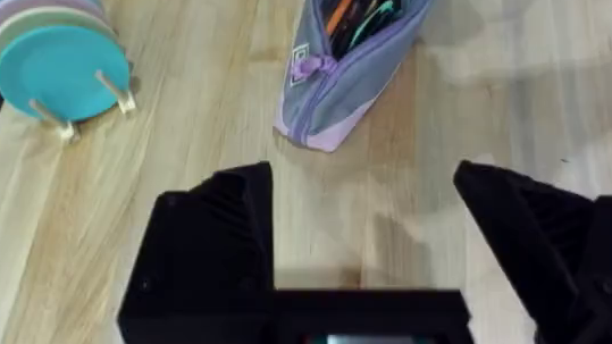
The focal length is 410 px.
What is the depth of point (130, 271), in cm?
39.0
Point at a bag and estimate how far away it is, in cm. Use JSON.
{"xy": [340, 72], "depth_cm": 34.7}
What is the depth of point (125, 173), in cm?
42.5
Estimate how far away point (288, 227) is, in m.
0.39
